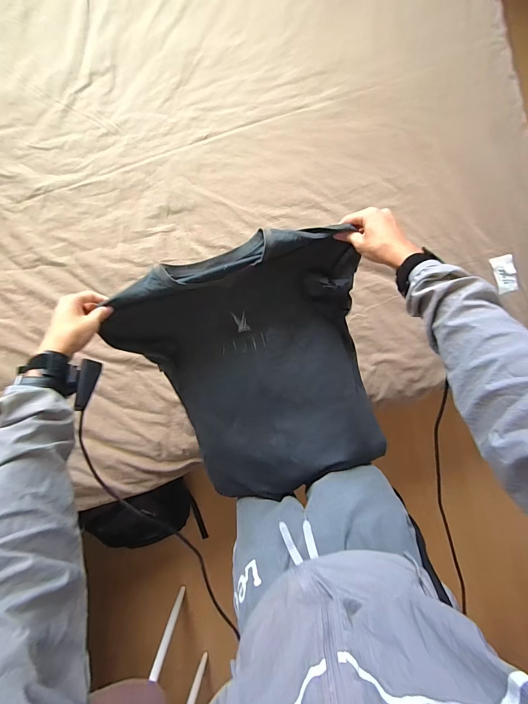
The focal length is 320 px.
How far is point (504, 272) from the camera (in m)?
0.825
